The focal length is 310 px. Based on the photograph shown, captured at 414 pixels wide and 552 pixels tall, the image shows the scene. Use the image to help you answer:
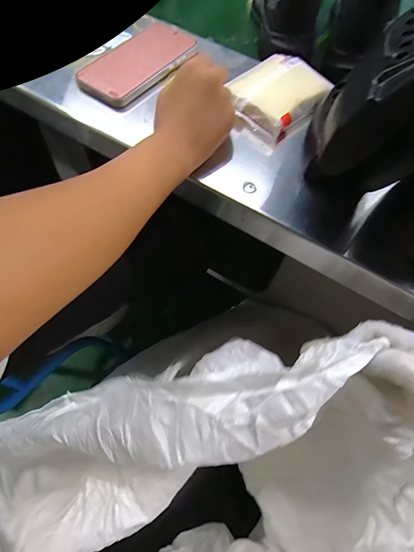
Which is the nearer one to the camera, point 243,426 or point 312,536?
point 243,426

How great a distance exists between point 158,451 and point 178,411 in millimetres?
36

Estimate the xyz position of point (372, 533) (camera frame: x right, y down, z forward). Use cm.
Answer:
(15.0, 23.3, 28.5)

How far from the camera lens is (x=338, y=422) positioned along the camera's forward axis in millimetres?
309

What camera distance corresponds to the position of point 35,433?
32.6cm

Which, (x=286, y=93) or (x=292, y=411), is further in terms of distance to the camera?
(x=286, y=93)

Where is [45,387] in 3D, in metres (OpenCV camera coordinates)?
(-0.483, 0.333, 0.943)

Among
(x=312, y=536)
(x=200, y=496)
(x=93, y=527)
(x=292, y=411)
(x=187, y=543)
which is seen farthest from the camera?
(x=200, y=496)

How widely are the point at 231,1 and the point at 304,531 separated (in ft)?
2.730

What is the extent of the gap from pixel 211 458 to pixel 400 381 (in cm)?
16.3

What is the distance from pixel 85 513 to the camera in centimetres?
29.8

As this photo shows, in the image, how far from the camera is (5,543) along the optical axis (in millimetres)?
309

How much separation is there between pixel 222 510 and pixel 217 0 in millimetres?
891

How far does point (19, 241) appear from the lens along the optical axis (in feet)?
0.572

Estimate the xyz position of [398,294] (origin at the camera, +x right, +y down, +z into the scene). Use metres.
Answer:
(0.177, 0.017, 0.291)

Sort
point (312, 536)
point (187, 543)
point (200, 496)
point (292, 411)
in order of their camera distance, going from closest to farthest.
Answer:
point (292, 411)
point (312, 536)
point (187, 543)
point (200, 496)

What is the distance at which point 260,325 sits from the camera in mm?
723

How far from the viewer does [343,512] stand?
33.7 cm

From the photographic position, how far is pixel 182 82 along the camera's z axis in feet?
0.992

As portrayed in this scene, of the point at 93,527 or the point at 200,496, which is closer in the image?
the point at 93,527

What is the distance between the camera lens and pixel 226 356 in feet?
1.278

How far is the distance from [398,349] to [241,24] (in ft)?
1.836

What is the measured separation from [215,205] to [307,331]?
463 mm
